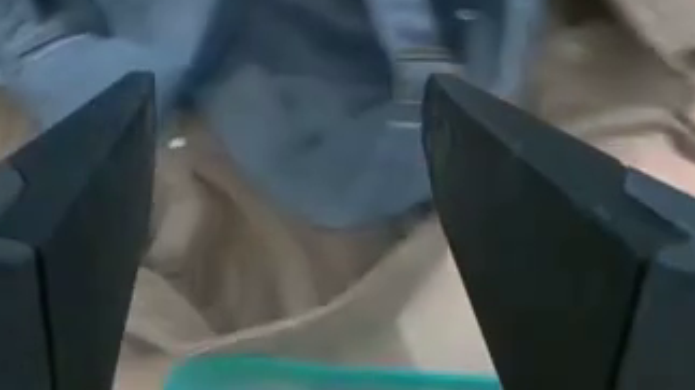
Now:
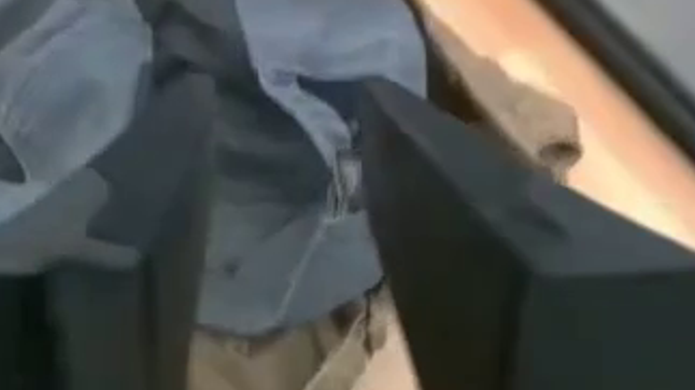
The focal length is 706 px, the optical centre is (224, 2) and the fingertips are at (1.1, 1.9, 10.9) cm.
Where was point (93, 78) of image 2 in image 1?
out of view
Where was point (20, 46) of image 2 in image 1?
out of view
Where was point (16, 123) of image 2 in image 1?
out of view
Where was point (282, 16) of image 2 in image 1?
out of view
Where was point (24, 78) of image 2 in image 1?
out of view
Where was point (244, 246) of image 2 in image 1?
[330, 119]
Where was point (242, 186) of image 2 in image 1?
[335, 61]
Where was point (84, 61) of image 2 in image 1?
out of view
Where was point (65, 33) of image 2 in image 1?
out of view
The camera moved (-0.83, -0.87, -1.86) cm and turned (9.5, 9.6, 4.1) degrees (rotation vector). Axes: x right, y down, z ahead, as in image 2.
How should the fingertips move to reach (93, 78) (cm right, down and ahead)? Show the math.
Same point in image 1: out of view, so can't triangulate
Depth by eye ≈ 29.4 cm
Right of the camera = (x - centre x) × depth / focal length = (93 - 224) × 29.4 / 706 = -5.5 cm
Down from the camera = (y - centre y) × depth / focal length = (78 - 2) × 29.4 / 706 = 3.2 cm
Offset = (right, down, depth) - fingertips = (-5.5, 3.2, 29.4) - (1.1, 1.9, 10.9) = (-6.6, 1.3, 18.5) cm
Is that point where the fingertips would close? no
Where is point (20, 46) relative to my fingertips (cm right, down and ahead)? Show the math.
Same point in image 1: out of view, so can't triangulate
Depth by eye ≈ 32.1 cm
Right of the camera = (x - centre x) × depth / focal length = (20 - 224) × 32.1 / 706 = -9.3 cm
Down from the camera = (y - centre y) × depth / focal length = (46 - 2) × 32.1 / 706 = 2.0 cm
Offset = (right, down, depth) - fingertips = (-9.3, 2.0, 32.1) - (1.1, 1.9, 10.9) = (-10.4, 0.1, 21.2) cm
Is that point where the fingertips would close? no
